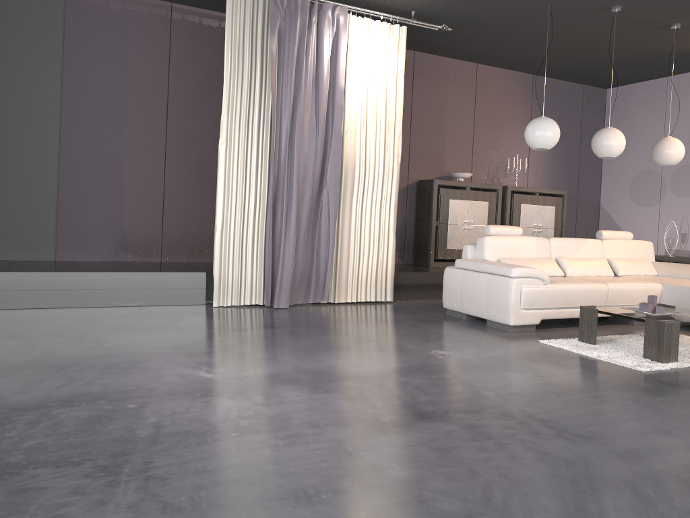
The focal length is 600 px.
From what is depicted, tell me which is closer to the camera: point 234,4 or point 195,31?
point 234,4

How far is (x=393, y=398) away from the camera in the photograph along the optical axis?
2.90 meters

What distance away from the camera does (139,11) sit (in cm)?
607

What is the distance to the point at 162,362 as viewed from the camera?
3.37 meters

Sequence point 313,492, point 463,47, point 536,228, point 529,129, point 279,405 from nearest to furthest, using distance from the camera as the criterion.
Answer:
point 313,492 < point 279,405 < point 529,129 < point 463,47 < point 536,228

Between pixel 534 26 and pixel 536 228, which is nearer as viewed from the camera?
pixel 534 26

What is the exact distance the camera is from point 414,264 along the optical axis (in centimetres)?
762

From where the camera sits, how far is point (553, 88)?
8.62 metres

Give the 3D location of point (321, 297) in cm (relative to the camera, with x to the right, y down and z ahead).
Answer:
(-22, 65, 571)

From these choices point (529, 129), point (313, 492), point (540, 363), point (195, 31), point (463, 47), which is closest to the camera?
point (313, 492)

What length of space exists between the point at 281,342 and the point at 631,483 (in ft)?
7.94

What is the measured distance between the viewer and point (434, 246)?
7326mm

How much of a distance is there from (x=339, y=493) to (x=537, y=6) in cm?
529

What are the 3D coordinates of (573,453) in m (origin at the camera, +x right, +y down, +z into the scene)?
(0.88, 0.87, 2.31)

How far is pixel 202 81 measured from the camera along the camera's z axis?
6.38m

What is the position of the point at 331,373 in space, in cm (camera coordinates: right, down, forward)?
(-7, 80, 331)

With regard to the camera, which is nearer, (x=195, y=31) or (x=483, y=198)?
(x=195, y=31)

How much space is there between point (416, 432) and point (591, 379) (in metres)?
1.52

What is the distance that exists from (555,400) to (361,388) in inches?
38.5

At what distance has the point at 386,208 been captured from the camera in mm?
6122

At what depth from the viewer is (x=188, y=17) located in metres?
6.29

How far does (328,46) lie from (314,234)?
177 cm

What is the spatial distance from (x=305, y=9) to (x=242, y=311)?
279cm
